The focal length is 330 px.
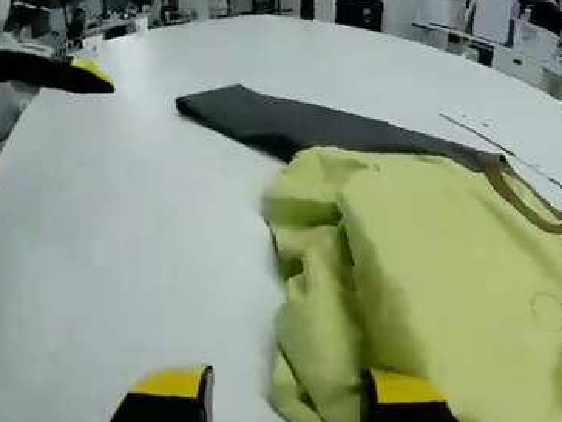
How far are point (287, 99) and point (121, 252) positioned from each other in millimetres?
296

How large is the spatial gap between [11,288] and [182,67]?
1.853ft

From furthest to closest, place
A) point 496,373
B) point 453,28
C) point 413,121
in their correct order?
point 453,28 > point 413,121 > point 496,373

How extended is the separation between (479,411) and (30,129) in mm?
609

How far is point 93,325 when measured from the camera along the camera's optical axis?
148mm

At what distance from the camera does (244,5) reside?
518.4 cm

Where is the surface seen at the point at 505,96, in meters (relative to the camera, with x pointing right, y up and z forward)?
(0.464, 0.240, 0.528)

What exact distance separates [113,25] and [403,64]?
16.317ft

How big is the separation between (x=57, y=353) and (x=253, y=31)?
3.743 feet

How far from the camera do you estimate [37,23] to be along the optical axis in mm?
3685

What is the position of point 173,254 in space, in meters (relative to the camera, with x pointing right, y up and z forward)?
(-0.067, -0.027, 0.194)

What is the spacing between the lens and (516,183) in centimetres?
25.1

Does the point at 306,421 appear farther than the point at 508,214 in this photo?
No

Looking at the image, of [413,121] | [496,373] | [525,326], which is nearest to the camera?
[496,373]

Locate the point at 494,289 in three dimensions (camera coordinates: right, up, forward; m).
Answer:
(0.120, -0.044, 0.151)

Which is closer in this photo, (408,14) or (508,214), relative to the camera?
(508,214)

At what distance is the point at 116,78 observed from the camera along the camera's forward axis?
58.4cm

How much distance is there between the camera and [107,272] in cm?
17.9

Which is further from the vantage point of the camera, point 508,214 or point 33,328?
point 508,214

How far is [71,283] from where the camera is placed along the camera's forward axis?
6.69 inches

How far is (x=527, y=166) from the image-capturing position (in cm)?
30.2

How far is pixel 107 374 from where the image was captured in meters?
0.127

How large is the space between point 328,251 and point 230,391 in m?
0.080
